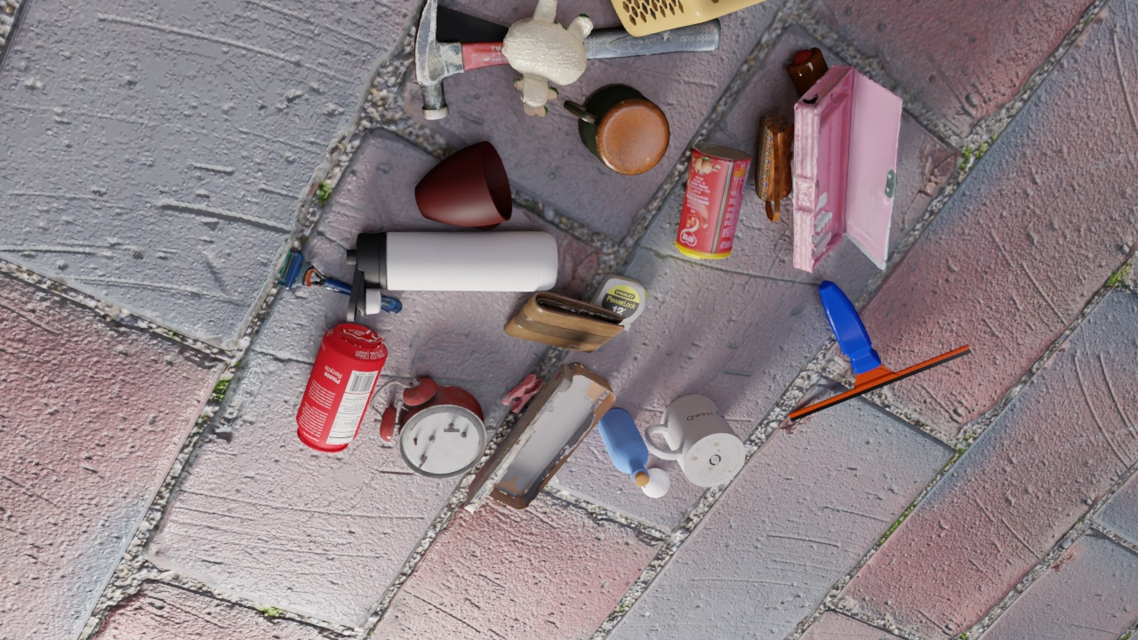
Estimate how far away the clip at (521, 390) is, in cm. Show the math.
Endpoints: (539, 378), (510, 410)
True size ≈ 5.6 cm
Apparent size = √((539 - 510)² + (410 - 378)²) = 43 px
Focal length ≈ 820 px
Distance = focal length × true size / apparent size = 820 × 5.6 / 43 = 106.8 cm
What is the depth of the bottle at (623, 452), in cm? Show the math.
Endpoints: (608, 410), (644, 486)
True size ≈ 10.6 cm
Apparent size = √((644 - 608)² + (486 - 410)²) = 84 px
Distance = focal length × true size / apparent size = 820 × 10.6 / 84 = 103.5 cm
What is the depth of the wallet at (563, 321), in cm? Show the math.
Endpoints: (516, 312), (617, 334)
True size ≈ 12.5 cm
Apparent size = √((617 - 516)² + (334 - 312)²) = 103 px
Distance = focal length × true size / apparent size = 820 × 12.5 / 103 = 99.5 cm
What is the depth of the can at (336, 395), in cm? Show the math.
Endpoints: (363, 325), (318, 450)
True size ≈ 15.5 cm
Apparent size = √((363 - 318)² + (450 - 325)²) = 133 px
Distance = focal length × true size / apparent size = 820 × 15.5 / 133 = 95.6 cm
